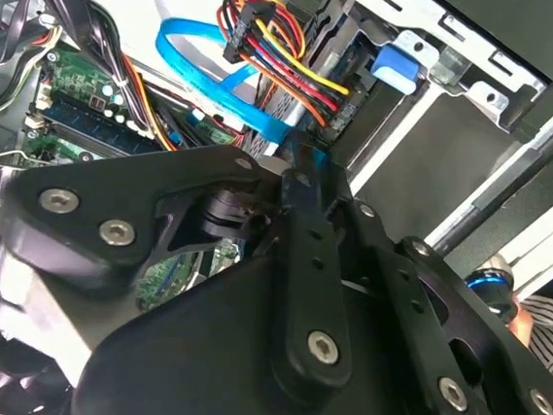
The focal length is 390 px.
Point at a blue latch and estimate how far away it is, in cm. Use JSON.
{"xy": [396, 66], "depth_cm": 13.8}
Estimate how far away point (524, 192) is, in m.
0.148
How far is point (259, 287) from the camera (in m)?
0.078
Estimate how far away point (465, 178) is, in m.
0.173
